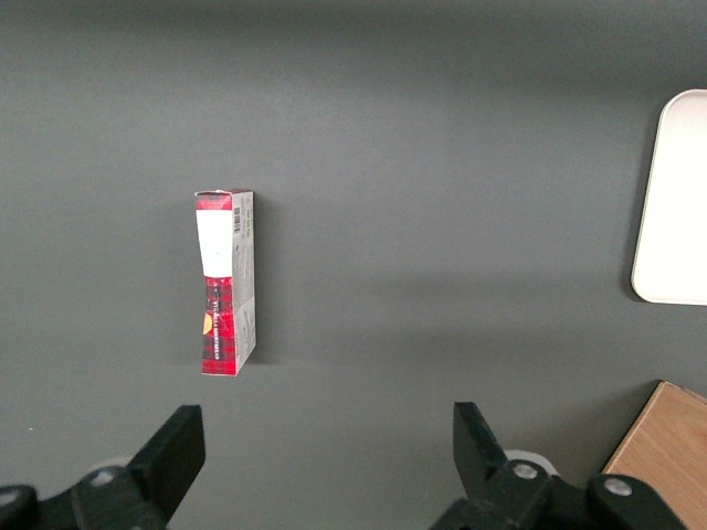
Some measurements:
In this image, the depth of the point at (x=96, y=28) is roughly 49.0 cm.
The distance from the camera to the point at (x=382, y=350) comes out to 57.2 cm.
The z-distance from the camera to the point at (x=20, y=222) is 53.4 cm.
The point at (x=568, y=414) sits 59.1 cm from the camera.
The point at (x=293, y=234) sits 54.0 cm from the camera.
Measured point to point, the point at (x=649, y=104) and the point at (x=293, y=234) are 45.7 cm apart.
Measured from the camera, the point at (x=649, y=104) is 50.9 cm away.
